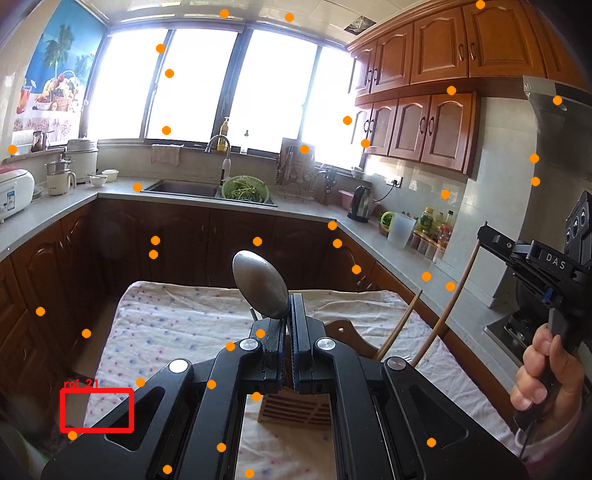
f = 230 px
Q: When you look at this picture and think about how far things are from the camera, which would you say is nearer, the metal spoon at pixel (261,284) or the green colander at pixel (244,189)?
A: The metal spoon
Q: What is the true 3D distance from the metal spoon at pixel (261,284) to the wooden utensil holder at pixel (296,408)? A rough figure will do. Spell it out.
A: Twenty-four centimetres
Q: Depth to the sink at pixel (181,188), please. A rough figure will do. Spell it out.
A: One hundred forty centimetres
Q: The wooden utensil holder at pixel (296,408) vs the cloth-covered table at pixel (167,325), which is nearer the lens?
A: The wooden utensil holder
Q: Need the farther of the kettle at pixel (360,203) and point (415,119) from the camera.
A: The kettle at pixel (360,203)
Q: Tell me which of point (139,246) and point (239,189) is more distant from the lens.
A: Point (239,189)
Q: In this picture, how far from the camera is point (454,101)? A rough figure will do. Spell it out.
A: Seventy-two centimetres
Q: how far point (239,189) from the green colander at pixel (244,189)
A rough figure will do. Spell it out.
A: Three centimetres
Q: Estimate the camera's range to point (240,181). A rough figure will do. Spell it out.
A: One hundred forty-four centimetres
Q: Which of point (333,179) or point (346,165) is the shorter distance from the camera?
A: Point (333,179)
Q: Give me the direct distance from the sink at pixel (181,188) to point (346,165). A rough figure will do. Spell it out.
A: One hundred forty-one centimetres
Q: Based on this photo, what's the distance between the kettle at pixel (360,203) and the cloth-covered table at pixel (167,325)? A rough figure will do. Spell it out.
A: One hundred twenty-nine centimetres
